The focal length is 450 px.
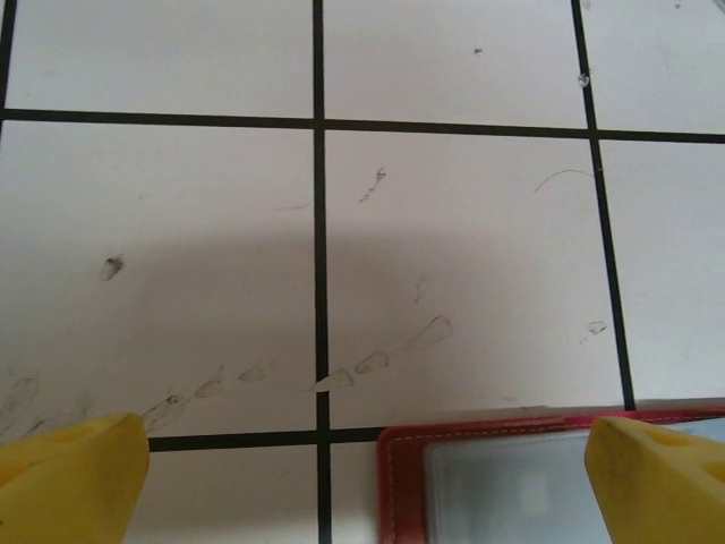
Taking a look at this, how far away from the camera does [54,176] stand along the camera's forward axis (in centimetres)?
13.7

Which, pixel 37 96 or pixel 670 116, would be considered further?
pixel 670 116

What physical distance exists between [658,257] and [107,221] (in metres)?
0.18

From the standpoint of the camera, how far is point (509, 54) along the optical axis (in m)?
0.17

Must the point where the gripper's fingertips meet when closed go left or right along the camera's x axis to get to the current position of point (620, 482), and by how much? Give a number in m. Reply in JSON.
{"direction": "right", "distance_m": 0.047}

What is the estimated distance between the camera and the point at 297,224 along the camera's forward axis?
0.14m

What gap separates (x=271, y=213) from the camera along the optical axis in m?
0.14

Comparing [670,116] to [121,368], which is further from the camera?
[670,116]

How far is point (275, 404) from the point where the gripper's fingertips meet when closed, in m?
0.05

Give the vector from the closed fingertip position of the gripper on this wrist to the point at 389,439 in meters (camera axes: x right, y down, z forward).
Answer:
(0.007, 0.015, 0.039)

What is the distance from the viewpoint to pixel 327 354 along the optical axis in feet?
0.45

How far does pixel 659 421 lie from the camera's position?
0.14 metres

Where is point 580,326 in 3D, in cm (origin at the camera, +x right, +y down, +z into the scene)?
(7.3, 1.7, 14.8)

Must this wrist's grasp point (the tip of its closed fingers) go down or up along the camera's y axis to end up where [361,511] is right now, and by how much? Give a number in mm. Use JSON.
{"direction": "down", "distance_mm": 35}

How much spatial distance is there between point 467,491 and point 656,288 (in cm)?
9.5

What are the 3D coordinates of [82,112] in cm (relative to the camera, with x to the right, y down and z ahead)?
(-8.9, -5.2, 14.1)

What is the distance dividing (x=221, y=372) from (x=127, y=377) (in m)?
0.03

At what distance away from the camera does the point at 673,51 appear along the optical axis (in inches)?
6.84

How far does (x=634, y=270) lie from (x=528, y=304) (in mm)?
42

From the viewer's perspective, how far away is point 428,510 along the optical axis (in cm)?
13.1

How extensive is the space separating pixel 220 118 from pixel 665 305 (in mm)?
164

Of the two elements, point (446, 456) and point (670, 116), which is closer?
point (446, 456)

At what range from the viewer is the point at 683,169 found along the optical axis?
6.47 inches

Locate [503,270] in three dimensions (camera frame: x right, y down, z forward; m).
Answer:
(0.047, -0.001, 0.149)

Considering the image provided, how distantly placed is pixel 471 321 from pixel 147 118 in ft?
0.40
